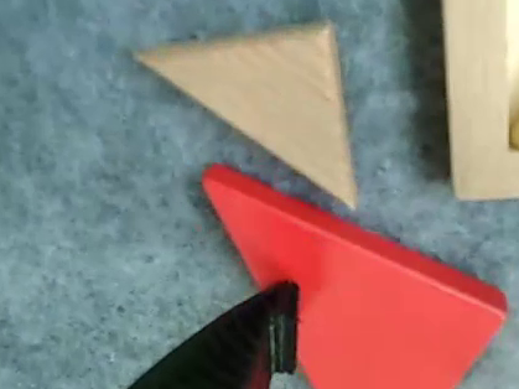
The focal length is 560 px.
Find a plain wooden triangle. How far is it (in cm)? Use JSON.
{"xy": [264, 87], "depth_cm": 9.7}
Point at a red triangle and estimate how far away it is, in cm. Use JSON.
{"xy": [384, 330], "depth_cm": 11.9}
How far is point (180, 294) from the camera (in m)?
0.132
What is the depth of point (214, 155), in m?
0.114
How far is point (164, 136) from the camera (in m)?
0.113
